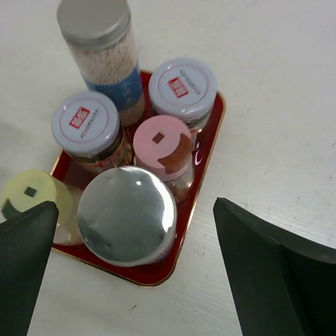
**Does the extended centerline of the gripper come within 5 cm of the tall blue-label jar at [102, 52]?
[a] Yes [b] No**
[a]

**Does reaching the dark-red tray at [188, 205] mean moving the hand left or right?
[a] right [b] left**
[a]

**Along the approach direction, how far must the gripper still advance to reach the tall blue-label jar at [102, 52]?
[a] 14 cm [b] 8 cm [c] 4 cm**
[a]

